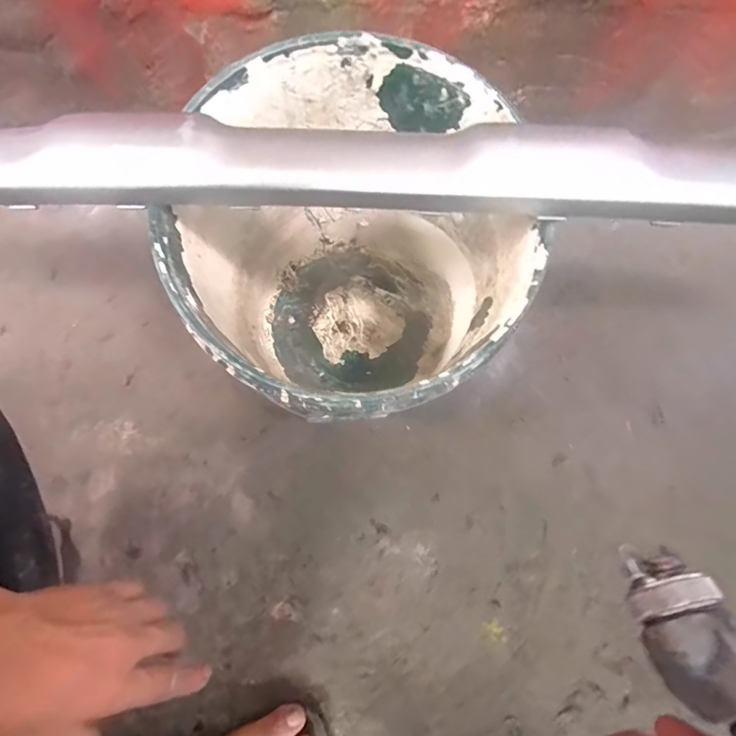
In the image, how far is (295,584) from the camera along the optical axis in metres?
0.571

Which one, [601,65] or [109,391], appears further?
[601,65]

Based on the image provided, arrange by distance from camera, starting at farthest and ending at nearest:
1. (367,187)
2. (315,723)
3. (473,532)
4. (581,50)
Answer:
(581,50) > (473,532) > (315,723) > (367,187)

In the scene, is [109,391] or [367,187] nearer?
[367,187]

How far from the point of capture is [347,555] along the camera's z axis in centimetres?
59.0

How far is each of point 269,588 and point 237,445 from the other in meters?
0.188

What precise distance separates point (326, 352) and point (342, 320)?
0.053 metres

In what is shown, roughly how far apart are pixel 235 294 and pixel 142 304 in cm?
23.5

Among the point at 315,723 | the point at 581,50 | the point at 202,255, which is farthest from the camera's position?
the point at 581,50

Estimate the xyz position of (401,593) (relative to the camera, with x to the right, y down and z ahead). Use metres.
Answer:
(0.044, 0.298, 0.580)

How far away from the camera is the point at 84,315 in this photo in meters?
0.647

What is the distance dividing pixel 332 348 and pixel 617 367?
1.391 ft

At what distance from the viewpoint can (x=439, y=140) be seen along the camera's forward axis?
0.307 metres

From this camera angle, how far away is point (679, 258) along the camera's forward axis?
67.9 cm

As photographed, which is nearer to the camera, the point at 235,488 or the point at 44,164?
the point at 44,164

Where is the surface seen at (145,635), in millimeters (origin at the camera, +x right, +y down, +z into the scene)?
(-147, 177, 291)

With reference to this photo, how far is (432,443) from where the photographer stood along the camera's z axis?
2.068 ft

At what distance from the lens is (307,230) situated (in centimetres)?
60.1

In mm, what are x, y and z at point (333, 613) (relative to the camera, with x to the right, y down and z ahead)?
(-45, 317, 567)

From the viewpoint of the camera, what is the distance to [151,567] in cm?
56.2

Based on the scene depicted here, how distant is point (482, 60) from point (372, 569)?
93.9 centimetres

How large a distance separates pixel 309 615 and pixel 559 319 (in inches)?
21.26

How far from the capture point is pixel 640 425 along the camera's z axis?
2.113ft
